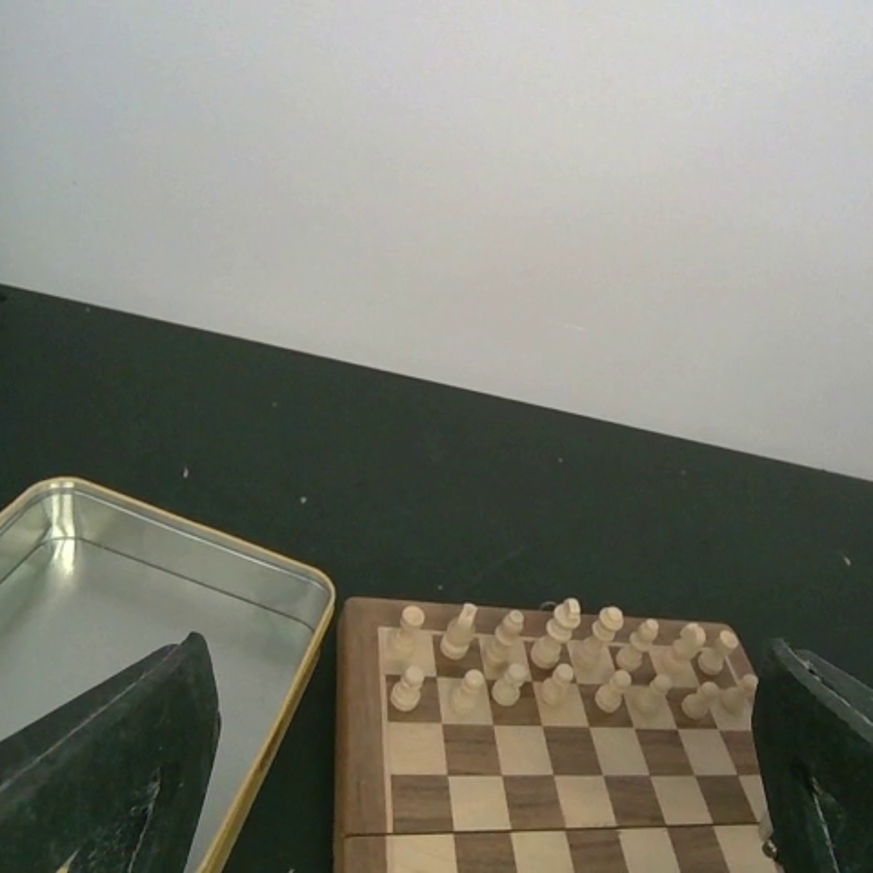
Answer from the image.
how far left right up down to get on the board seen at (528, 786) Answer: Move 0.020 meters to the right and 0.262 meters down.
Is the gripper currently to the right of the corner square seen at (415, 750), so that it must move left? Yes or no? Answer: Yes
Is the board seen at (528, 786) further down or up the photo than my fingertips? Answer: In the photo, the board seen at (528, 786) appears further down.
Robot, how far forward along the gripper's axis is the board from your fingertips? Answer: Looks like 0.193 meters.
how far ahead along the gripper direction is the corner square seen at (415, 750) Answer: 0.198 meters.
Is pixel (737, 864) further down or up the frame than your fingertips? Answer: Pixel (737, 864) is further down in the frame.
